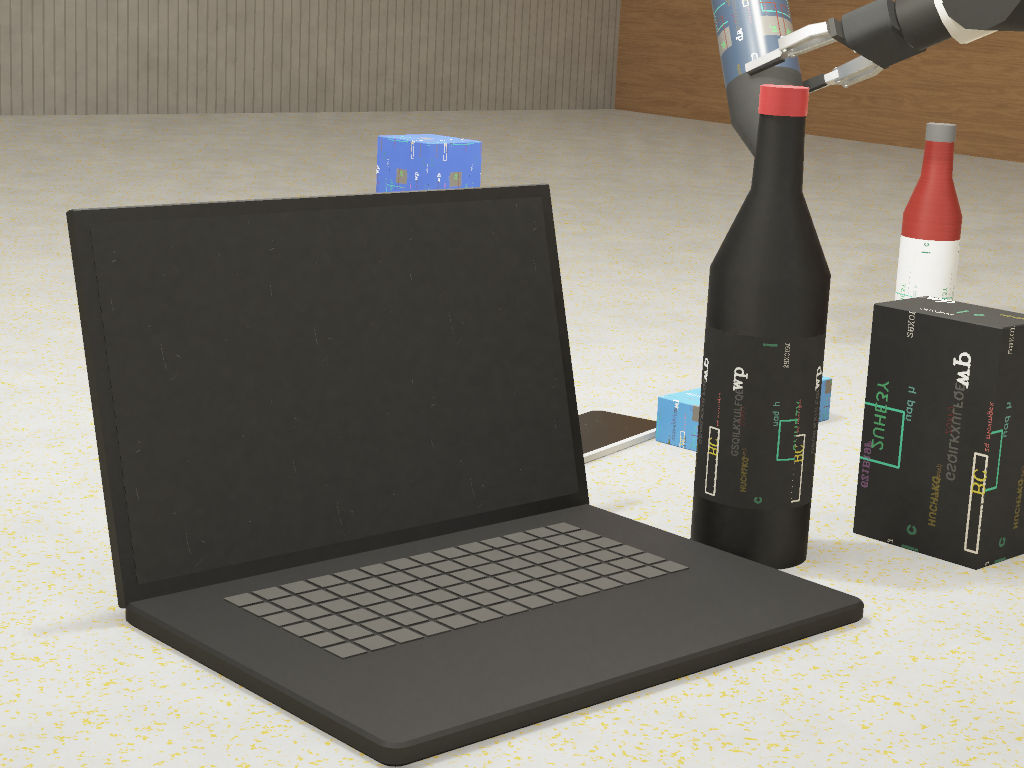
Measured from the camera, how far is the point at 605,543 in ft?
3.820

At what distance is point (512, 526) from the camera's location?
1194 mm

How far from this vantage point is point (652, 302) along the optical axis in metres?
2.112

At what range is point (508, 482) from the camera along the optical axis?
1207 mm

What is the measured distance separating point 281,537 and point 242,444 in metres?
0.061

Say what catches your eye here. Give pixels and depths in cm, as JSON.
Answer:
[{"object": "laptop", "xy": [384, 470], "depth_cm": 114.1}]

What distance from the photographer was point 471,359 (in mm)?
1193

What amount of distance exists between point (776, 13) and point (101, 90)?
2.636 meters

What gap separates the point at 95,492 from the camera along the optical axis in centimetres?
126.5

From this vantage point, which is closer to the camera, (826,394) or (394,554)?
(394,554)

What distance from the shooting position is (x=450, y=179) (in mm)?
1754

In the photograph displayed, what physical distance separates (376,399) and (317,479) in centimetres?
6.7

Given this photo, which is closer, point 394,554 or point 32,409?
point 394,554

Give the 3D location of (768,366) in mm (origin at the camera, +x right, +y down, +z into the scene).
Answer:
(158, -11, 1139)

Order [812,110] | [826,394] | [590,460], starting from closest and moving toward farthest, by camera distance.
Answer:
[590,460] → [826,394] → [812,110]

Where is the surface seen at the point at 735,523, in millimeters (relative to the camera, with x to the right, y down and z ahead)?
(141, 88, 1164)

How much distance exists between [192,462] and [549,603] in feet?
0.717

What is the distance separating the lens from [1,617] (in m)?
1.021
